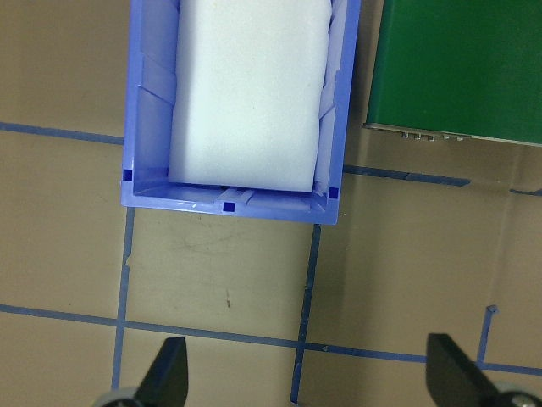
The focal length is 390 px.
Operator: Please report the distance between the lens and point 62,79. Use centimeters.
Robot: In camera coordinates, point 62,79 has a depth of 48.6 cm.
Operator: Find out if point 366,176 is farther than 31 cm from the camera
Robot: yes
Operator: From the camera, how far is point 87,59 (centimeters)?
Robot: The estimated depth of point 87,59 from the camera is 48.3 cm.
